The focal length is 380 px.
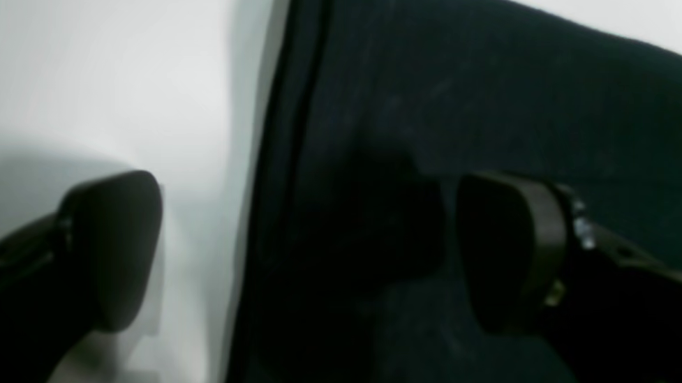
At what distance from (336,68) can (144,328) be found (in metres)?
0.101

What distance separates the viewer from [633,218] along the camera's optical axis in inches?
5.20

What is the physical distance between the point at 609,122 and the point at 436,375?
10.0 centimetres

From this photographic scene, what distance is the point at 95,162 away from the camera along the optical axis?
11.4 centimetres

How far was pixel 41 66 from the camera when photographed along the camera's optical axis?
0.113m

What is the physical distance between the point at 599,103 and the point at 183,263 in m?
0.147

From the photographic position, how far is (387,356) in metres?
0.106

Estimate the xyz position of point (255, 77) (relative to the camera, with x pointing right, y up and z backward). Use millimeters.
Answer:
(-27, 36, -119)

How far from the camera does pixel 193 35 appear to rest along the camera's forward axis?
0.120 meters

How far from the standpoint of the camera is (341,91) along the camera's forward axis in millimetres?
108

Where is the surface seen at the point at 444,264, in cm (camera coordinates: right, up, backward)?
(3.0, -2.1, -11.2)

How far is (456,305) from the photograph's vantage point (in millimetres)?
112

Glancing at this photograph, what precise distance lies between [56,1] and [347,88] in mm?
98

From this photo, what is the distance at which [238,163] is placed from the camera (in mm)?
121

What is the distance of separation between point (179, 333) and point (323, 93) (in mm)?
89

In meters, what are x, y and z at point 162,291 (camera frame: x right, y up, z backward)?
(-0.058, -0.032, -0.119)

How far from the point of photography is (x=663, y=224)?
0.134 meters

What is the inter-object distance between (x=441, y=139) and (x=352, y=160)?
1.14 inches
